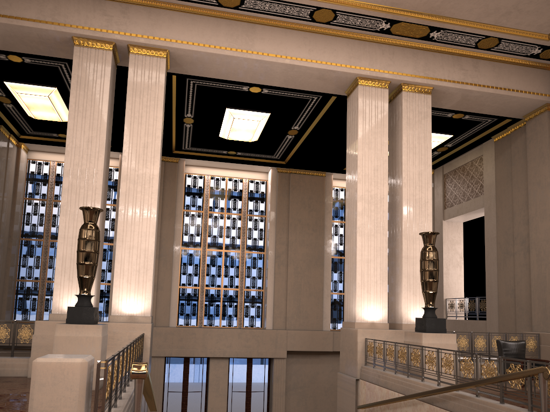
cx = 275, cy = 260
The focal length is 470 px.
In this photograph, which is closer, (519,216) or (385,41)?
(385,41)

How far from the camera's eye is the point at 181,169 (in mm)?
16061

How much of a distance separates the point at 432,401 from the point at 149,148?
671cm

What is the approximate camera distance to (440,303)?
15.5 meters

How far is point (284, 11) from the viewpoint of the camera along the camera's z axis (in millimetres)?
9470

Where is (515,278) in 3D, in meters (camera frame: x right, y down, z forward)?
(6.16, 0.46, 12.12)

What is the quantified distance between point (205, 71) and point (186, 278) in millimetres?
7850

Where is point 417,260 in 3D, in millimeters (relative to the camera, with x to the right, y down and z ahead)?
(3026, 16, 10079)

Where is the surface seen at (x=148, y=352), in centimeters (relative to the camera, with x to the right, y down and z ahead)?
(-226, 166, 846)

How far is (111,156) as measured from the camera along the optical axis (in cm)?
1600

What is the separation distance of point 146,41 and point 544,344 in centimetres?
1059

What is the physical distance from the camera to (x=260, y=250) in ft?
55.5

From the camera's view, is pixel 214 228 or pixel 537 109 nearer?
pixel 537 109

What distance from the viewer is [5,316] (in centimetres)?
1439

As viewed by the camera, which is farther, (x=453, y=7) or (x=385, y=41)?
(x=385, y=41)

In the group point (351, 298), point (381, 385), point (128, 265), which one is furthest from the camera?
point (351, 298)

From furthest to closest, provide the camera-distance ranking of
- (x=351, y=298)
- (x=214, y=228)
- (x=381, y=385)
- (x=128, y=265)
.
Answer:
(x=214, y=228) > (x=351, y=298) > (x=128, y=265) > (x=381, y=385)

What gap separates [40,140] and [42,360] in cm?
1351

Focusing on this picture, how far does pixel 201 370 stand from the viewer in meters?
15.6

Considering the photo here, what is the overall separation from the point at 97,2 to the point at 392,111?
6549 mm

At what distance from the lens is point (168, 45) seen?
926 centimetres

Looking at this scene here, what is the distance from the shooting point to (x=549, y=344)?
10438 mm

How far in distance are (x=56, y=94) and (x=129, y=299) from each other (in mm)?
6202
